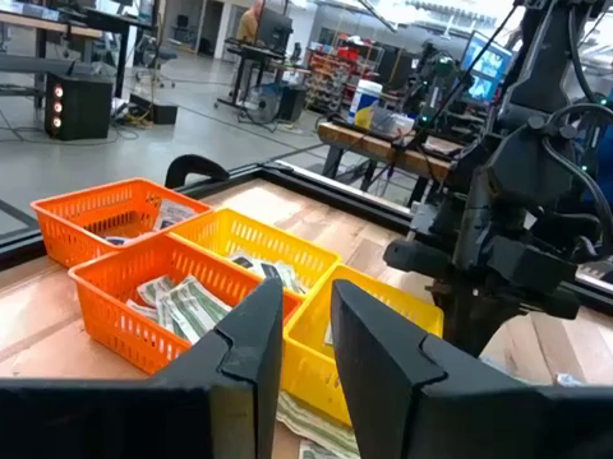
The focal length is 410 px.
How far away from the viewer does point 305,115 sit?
431.9 centimetres

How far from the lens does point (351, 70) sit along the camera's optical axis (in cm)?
388.6

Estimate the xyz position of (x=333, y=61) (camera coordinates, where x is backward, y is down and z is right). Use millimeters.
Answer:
(-3914, -1575, 248)

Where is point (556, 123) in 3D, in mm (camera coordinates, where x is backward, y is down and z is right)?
(-354, -87, 203)

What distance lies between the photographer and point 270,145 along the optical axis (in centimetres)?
350.2

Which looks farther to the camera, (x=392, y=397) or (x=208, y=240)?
(x=208, y=240)

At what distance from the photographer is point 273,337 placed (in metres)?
0.075

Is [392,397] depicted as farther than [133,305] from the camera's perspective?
No

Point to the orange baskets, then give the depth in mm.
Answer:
[134, 273], 359 mm

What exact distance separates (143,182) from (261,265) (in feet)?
0.576

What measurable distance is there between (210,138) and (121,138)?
0.688 metres

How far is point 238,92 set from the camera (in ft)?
12.812

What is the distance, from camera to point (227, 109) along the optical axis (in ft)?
14.131

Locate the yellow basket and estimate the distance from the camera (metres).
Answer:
(411, 305), 0.416 metres

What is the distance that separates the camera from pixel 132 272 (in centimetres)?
35.7

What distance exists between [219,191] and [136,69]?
3530 millimetres

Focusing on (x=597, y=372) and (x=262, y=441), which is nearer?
(x=262, y=441)

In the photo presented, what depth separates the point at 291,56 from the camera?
4031 millimetres

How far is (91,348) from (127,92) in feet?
11.212
